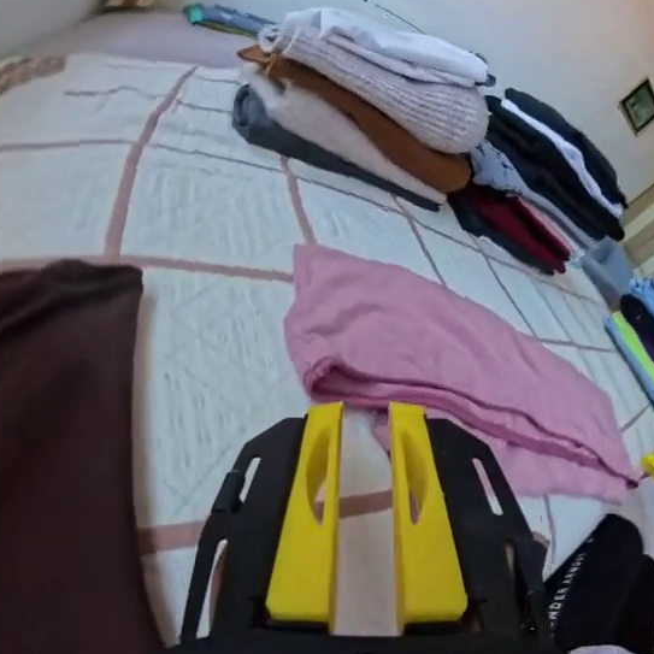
**Verify: the surface at (325, 234) has smaller depth from the camera than the surface at (75, 523). Yes or no?**
No

**From the surface at (147, 522), how far is the surface at (243, 399)? Give it in inches. A rough figure will do.**
4 in

**What's the z-distance of the surface at (243, 399) from the camera? Give it in inches. A rough figure will do.**
9 in

